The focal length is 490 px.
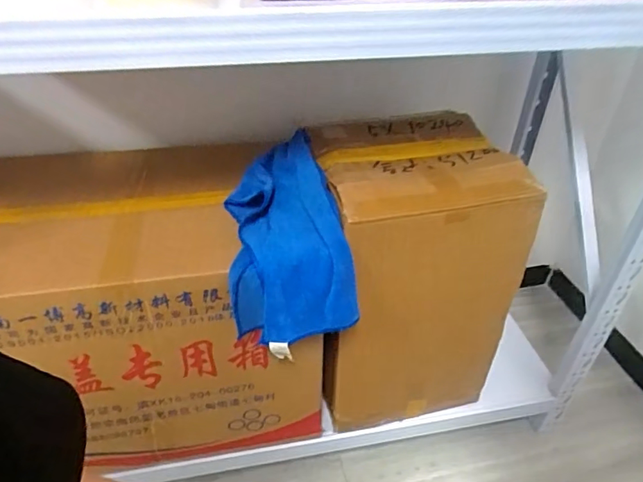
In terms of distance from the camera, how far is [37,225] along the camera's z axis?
0.752 metres

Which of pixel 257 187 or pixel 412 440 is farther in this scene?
pixel 412 440

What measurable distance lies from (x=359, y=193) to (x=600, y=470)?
2.950 ft

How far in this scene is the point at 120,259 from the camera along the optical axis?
27.05 inches

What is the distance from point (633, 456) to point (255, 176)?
106.4 centimetres

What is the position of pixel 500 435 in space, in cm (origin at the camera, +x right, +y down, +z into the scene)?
(41.8, 45.4, 114.6)

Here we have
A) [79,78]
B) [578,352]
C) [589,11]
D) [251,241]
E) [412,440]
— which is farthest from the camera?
[412,440]

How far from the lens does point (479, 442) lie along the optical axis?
112.8 cm

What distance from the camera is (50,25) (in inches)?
18.27

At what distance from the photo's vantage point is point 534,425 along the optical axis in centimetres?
114.6

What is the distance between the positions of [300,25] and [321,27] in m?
0.023

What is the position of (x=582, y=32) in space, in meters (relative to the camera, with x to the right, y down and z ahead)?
(0.303, -0.242, 0.570)

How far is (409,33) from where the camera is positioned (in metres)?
0.524

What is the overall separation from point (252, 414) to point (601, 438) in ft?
2.762

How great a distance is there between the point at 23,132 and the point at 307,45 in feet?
2.250

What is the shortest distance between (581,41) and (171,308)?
2.056 ft

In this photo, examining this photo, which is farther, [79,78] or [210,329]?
[79,78]

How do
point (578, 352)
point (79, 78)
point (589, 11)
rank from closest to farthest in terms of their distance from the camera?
point (589, 11) → point (79, 78) → point (578, 352)

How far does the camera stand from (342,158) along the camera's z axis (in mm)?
795

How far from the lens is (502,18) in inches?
21.05

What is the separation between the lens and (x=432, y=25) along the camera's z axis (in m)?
0.527

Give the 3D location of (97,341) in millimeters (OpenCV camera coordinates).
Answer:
(-321, 144, 704)

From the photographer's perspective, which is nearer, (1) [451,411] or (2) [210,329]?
(2) [210,329]
